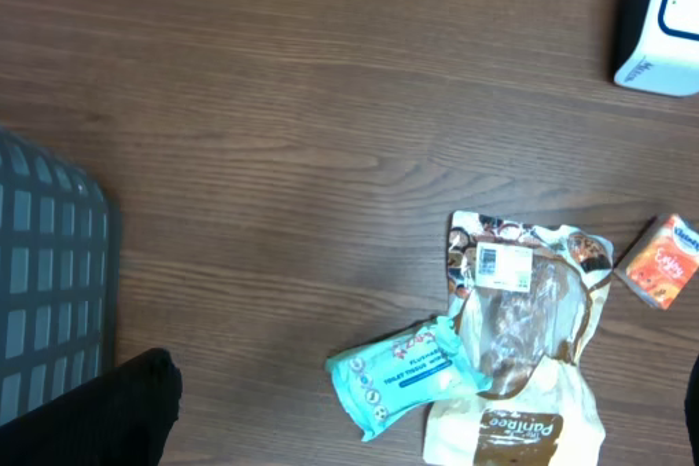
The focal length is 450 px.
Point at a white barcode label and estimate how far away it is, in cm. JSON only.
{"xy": [504, 268], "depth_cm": 39.8}
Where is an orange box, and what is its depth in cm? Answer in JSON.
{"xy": [669, 253], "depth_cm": 40.3}
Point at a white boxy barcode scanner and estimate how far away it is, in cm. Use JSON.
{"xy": [684, 13], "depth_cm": 38.2}
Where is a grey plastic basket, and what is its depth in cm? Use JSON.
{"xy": [40, 212], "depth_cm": 28.3}
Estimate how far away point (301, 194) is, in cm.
41.5
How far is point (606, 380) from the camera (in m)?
0.417
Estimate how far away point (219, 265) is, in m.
0.403
